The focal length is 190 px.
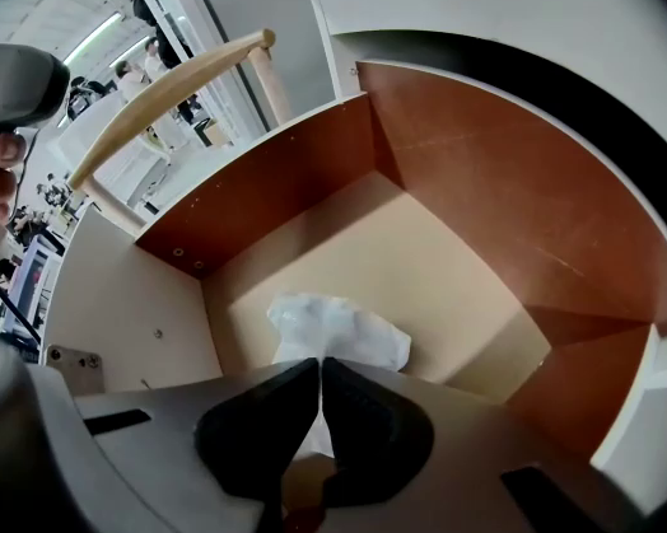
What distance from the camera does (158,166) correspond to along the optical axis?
0.799 meters

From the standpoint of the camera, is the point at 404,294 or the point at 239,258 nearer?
the point at 404,294

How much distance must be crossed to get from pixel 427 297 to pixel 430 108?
0.489 ft

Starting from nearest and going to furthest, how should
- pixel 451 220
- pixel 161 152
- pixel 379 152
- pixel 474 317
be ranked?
1. pixel 474 317
2. pixel 451 220
3. pixel 379 152
4. pixel 161 152

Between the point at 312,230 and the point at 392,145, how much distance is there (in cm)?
12.5

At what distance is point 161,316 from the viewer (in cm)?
12.9

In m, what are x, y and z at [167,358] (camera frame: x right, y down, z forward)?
(-0.131, 0.074, 0.113)

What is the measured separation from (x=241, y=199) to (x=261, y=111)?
17.59 inches

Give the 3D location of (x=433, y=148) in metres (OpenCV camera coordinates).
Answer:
(0.083, -0.096, 0.134)

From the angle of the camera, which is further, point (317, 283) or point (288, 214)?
point (288, 214)

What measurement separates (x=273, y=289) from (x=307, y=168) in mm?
130

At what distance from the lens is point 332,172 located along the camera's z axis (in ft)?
0.665

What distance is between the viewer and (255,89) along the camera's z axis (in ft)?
1.200

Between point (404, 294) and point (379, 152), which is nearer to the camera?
point (404, 294)

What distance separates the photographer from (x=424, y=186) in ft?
0.574

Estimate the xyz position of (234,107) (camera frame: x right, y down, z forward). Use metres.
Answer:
(-0.248, -0.411, 0.370)

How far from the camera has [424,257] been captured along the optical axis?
0.172m

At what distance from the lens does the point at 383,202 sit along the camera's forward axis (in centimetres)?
20.6

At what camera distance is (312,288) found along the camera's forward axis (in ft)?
0.597

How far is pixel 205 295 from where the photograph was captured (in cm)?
20.6

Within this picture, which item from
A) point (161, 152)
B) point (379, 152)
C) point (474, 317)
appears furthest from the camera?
point (161, 152)

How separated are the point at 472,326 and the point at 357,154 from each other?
0.677 ft

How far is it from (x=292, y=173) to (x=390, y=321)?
0.167 meters
